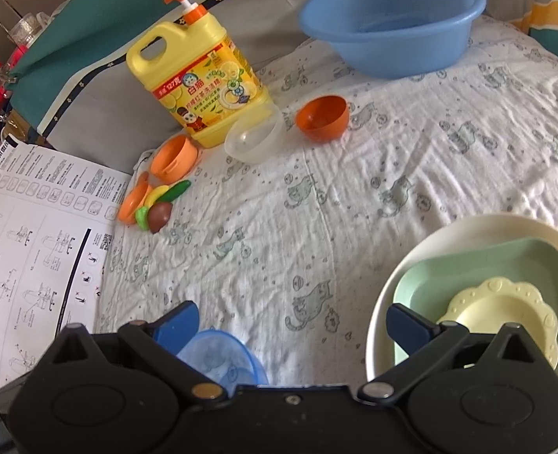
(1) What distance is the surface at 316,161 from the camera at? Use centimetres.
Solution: About 33.7 centimetres
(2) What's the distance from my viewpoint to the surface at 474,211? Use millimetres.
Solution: About 207 millimetres
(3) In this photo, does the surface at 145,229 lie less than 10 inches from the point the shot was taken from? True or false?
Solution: False
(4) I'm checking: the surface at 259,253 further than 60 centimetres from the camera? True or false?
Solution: False
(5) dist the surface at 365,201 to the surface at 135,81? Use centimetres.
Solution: About 55.0 centimetres
